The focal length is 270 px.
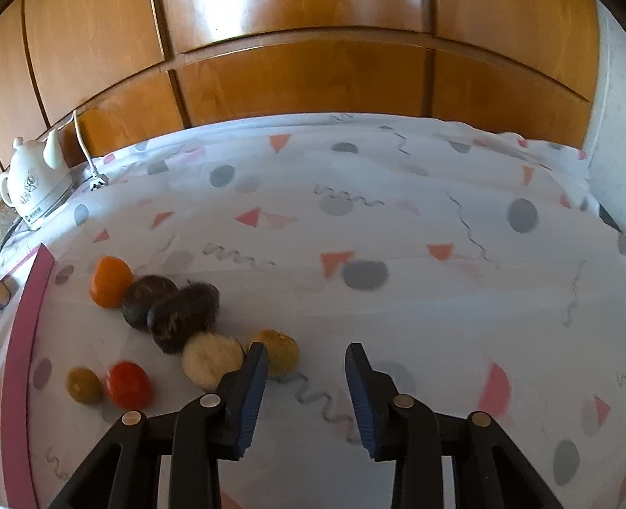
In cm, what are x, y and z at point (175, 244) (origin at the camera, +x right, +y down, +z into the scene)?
(-12.3, -1.1, 21.9)

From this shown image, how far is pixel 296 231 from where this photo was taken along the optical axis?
0.218 meters

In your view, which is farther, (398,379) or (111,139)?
(111,139)

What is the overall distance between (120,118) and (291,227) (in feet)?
1.424

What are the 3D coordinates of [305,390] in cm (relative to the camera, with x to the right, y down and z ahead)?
(-0.4, 7.1, 12.8)

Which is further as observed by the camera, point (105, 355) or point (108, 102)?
point (108, 102)

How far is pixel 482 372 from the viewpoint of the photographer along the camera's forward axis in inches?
4.84

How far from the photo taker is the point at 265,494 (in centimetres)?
8.6

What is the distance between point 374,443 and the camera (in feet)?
0.200

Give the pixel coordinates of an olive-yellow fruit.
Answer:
(84, 385)

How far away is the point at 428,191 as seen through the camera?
0.223 m

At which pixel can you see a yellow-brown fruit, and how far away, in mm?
(279,352), 124 mm

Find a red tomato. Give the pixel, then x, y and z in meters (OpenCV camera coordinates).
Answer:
(129, 385), at (-0.101, 0.069, 0.108)

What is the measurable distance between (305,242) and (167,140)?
344mm

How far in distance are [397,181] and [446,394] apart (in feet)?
0.619

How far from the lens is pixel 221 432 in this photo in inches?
2.33

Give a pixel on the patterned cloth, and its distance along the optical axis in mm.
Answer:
[399, 236], 207 mm

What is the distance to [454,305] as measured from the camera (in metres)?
0.156

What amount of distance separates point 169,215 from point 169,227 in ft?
0.074

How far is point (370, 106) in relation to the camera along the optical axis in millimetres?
356

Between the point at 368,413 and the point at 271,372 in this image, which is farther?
the point at 271,372
